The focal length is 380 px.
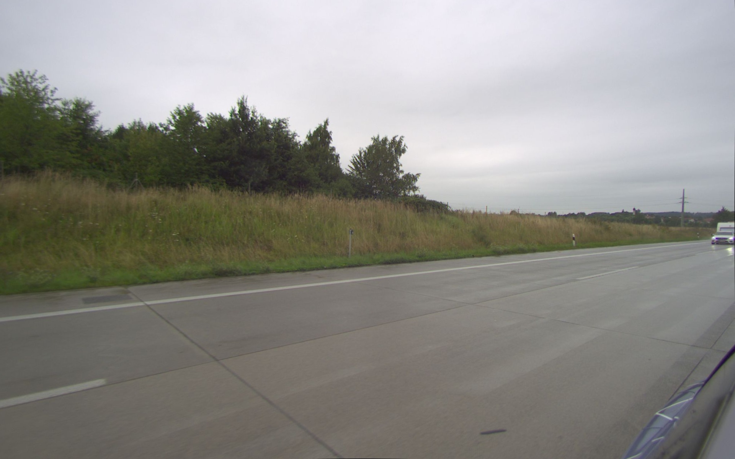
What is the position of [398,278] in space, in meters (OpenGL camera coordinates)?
(1.03, -1.47, -10.87)

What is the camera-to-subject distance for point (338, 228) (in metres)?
20.5

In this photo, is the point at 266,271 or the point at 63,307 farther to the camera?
the point at 266,271

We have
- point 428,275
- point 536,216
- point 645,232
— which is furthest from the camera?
point 645,232

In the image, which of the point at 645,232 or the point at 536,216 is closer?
the point at 536,216

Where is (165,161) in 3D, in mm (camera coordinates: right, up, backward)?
(-15937, 4923, -30823)

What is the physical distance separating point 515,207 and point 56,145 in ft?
134

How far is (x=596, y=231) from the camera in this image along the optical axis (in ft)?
136

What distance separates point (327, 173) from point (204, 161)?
15.3 meters

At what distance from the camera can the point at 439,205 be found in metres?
30.0

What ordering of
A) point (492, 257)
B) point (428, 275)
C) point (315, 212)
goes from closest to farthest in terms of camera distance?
point (428, 275)
point (492, 257)
point (315, 212)

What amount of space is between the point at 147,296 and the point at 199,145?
28.2 metres

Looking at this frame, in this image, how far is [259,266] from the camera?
1231 cm

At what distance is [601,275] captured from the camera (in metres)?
11.5

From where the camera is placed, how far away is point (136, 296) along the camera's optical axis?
310 inches

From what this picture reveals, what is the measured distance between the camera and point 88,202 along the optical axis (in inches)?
583

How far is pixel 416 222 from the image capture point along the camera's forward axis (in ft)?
82.9

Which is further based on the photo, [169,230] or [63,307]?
[169,230]

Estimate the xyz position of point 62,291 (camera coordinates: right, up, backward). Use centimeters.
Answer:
(-673, -143, -853)

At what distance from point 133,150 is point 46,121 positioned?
5395mm

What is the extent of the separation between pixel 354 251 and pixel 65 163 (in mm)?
23360

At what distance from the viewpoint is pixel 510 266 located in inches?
550

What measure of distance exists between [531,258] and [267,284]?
507 inches
